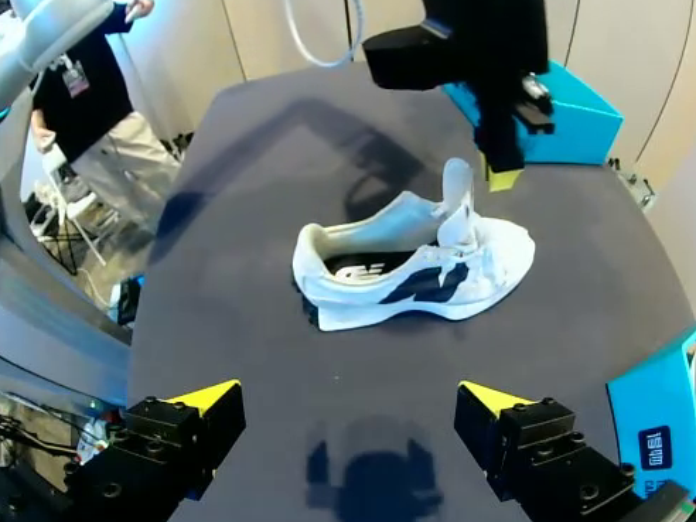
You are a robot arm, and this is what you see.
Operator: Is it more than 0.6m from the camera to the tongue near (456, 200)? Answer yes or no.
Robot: no
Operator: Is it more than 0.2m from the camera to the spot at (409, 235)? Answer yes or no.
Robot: yes
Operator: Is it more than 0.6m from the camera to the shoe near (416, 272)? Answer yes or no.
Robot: no
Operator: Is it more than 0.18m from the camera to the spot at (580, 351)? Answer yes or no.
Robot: yes
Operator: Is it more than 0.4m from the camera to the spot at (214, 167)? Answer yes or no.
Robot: yes
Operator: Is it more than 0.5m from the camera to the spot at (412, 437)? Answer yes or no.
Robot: no
